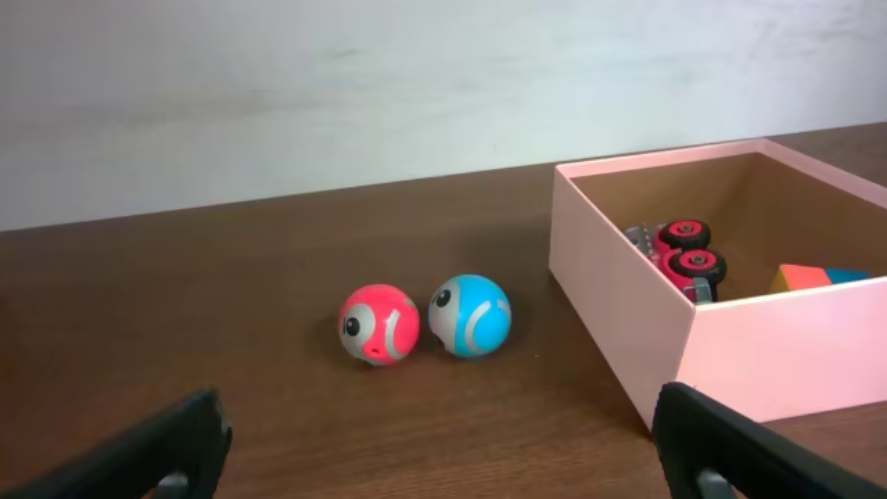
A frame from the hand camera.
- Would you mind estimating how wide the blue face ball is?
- Looks like 5.4 centimetres.
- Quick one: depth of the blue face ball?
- That's 30.1 centimetres.
